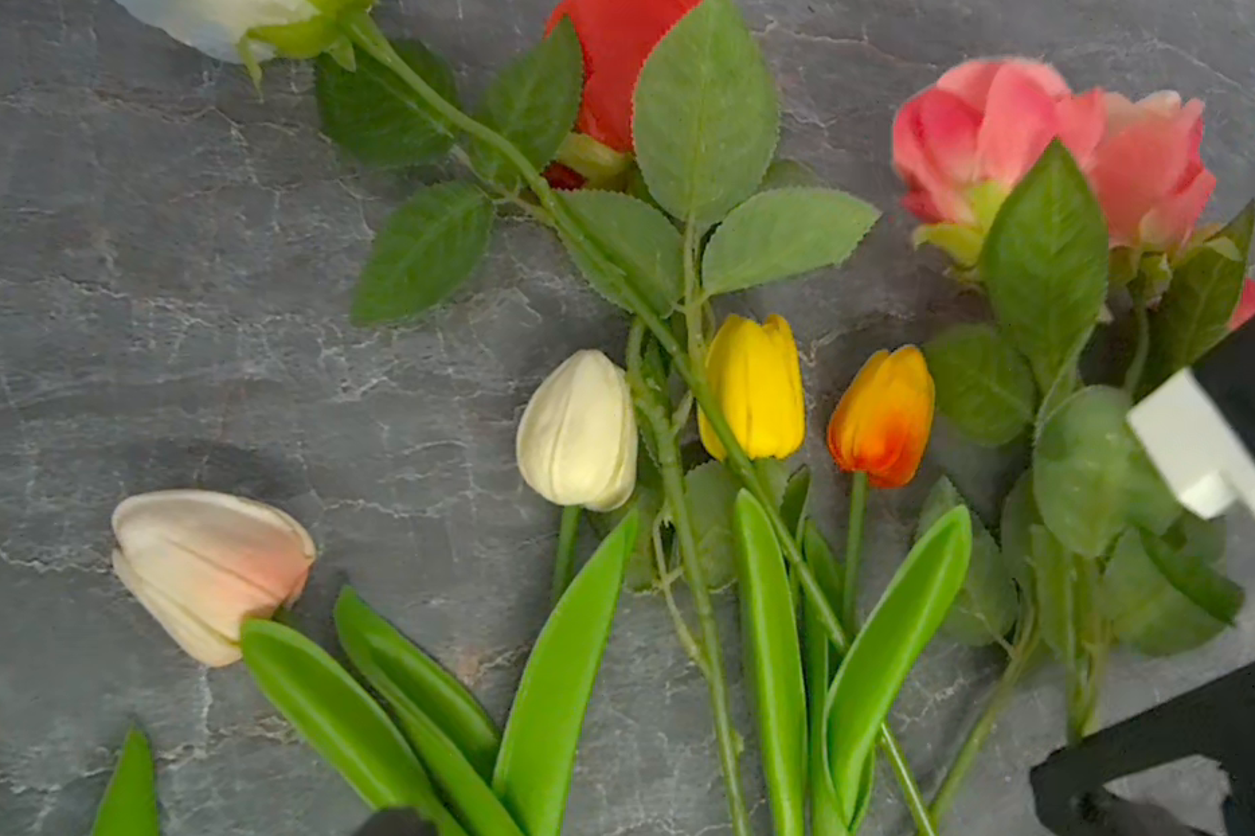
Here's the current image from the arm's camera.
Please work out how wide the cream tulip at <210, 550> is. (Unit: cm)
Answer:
4.4
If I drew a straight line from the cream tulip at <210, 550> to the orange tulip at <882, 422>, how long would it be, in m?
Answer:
0.195
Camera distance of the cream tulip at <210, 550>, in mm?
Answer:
224
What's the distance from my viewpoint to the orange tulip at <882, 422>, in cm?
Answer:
30.1
